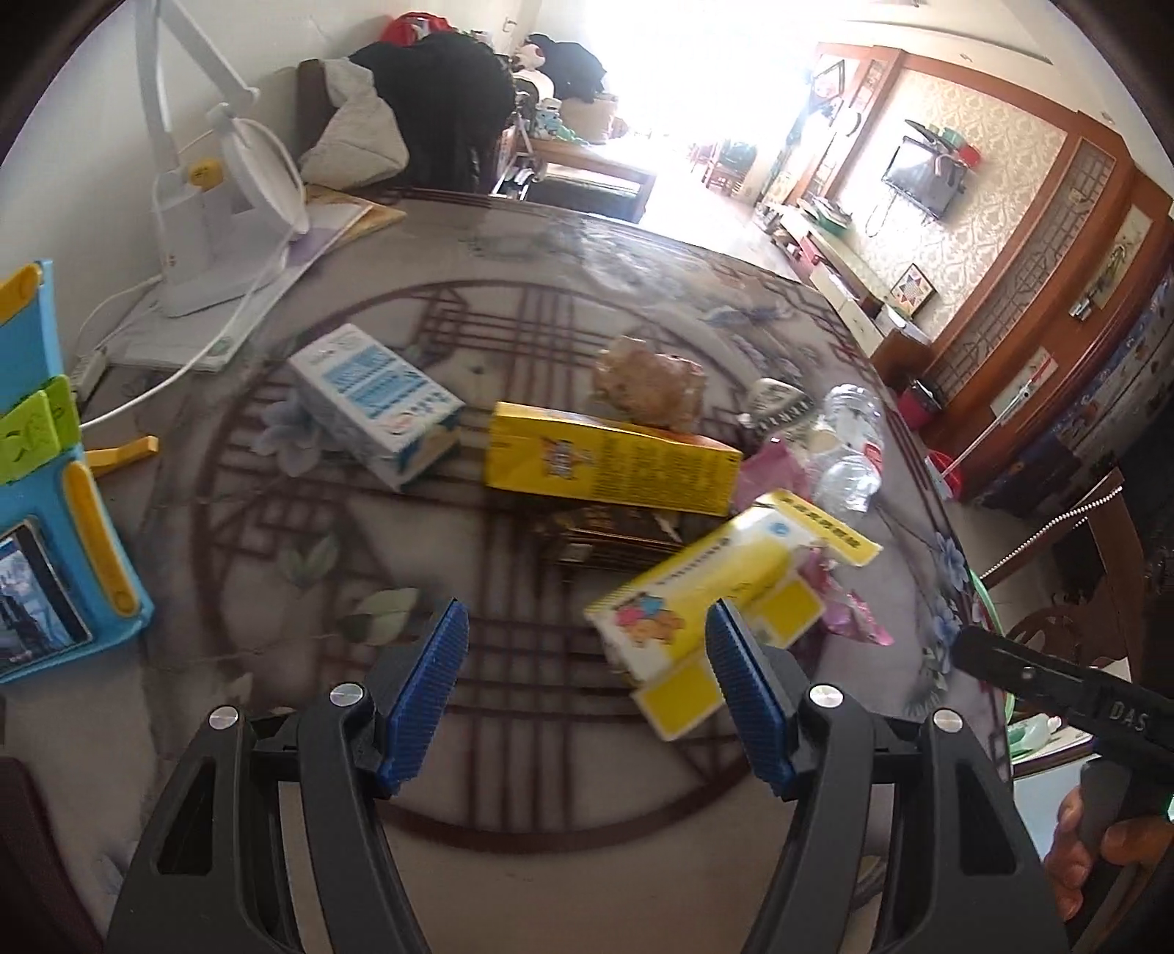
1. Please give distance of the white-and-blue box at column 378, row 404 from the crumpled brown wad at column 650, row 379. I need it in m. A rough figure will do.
0.16 m or so.
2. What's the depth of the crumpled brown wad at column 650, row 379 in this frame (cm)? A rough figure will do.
Roughly 26 cm from the viewpoint.
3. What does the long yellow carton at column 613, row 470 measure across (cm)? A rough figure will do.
About 4 cm, judging by the image.
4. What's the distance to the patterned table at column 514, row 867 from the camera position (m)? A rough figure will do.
Approximately 0.15 m.
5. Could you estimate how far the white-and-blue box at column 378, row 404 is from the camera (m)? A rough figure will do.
Approximately 0.22 m.
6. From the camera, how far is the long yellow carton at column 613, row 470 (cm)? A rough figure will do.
22 cm or so.
